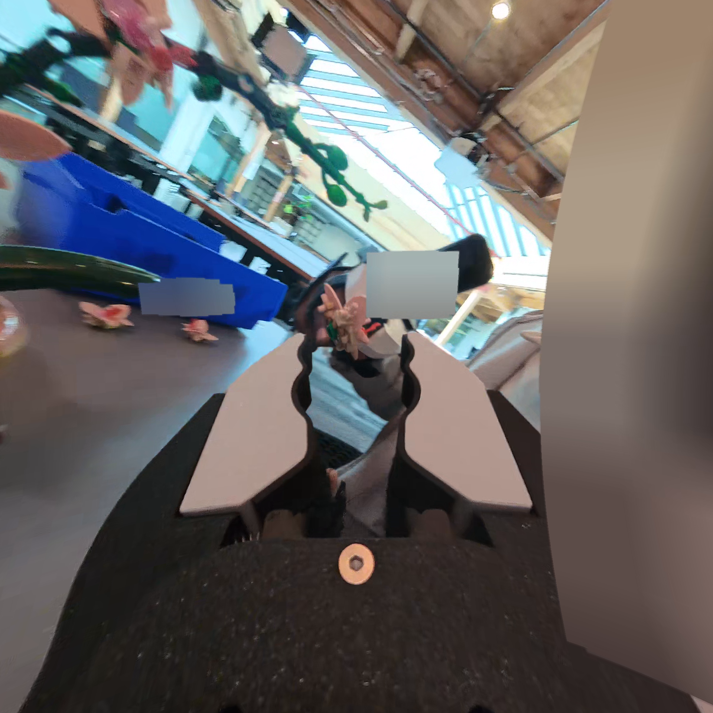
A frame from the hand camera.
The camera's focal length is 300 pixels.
[INFO] est. distance the dark table seen at column 96, row 386 to the dark green leaf seen at column 69, row 266: 0.12 metres
[INFO] the blue bin seen at column 135, row 231 camera range: 0.31 metres
[INFO] more distant: the dark table seen at column 96, row 386 or the dark green leaf seen at column 69, row 266: the dark table
[INFO] estimated 3D distance, the blue bin seen at column 135, row 231 to the surface at column 333, row 624: 0.39 metres
[INFO] the surface at column 83, row 77 depth estimate: 2.69 metres
[INFO] 3D dist the surface at column 83, row 77 to the surface at column 47, row 357: 4.15 metres
